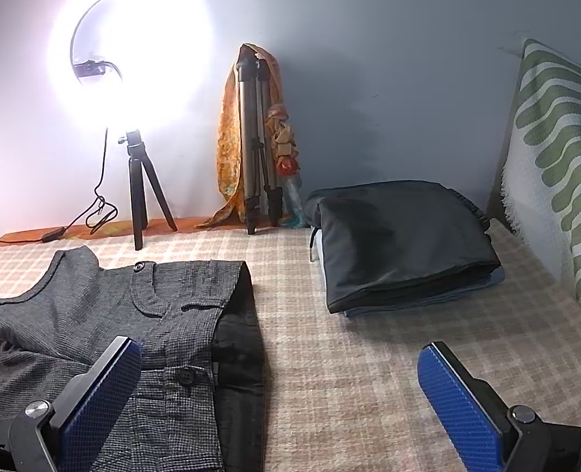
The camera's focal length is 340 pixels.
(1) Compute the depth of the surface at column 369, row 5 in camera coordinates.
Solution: Close to 46.5 cm.
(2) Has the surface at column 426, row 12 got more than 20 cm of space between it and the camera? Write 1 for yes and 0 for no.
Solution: 1
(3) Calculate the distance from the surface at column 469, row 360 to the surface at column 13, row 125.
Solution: Roughly 90.3 cm in a straight line.
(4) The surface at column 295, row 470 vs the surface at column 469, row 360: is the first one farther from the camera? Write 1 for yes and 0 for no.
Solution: 0
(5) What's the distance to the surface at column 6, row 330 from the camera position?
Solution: About 29.8 cm.
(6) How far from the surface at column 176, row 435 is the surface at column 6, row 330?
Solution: About 26.9 cm.
